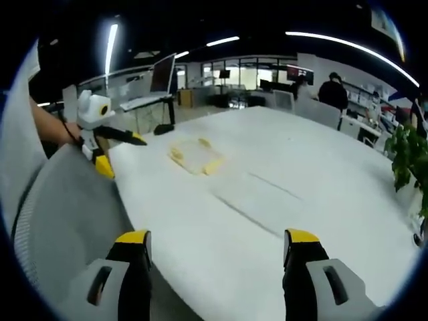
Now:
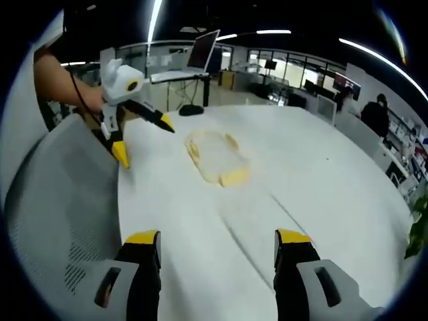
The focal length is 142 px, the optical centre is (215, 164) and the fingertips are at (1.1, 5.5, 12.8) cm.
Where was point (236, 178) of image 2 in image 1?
[216, 167]
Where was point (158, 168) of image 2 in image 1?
[147, 175]
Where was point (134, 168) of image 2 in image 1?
[126, 181]
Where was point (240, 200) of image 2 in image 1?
[224, 181]
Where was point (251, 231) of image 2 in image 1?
[242, 198]
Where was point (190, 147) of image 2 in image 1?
[172, 153]
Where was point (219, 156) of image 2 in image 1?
[198, 155]
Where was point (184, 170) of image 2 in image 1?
[170, 172]
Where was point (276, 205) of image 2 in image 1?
[257, 179]
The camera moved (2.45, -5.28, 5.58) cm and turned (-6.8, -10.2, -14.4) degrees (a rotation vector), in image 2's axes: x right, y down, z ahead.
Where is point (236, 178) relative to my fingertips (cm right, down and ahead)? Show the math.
Same point in image 1: (216, 167)
Lens distortion: small
With the camera's turn undone = (216, 167) rotated by (6.8, 10.2, 14.4) degrees = (243, 154)
Shift in y = 154 - 178 = -24 px
Pixels from centre = 154 - 164 = -10 px
Depth = (focal length * move down - pixels from centre * move ahead) / shift = (142 * (-5.28) - (-10) * 5.58) / (-24) = (-749.76 - (-55.8)) / (-24) = -693.96 / (-24) = 28.9 cm
Right of the camera = (x - centre x) * depth / focal length = (236 - 215) * 28.9 / 142 = 4.3 cm
Down from the camera = (y - centre y) * depth / focal length = (178 - 164) * 28.9 / 142 = 2.8 cm
From the fingertips = (right, down, depth) - fingertips = (4.3, 2.8, 28.9) - (1.1, 5.5, 12.8) = (3.2, -2.7, 16.1) cm
Between the fingers? no
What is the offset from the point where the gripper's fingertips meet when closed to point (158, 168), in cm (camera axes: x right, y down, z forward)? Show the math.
Same point in image 1: (147, 175)
Lens distortion: too large to triangulate
Depth by eye: about 28.6 cm
Right of the camera: about -12.1 cm
Down from the camera: about 0.8 cm
From the fingertips = (right, down, depth) - fingertips = (-12.1, 0.8, 28.6) - (1.1, 5.5, 12.8) = (-13.2, -4.7, 15.8) cm
Between the fingers? no
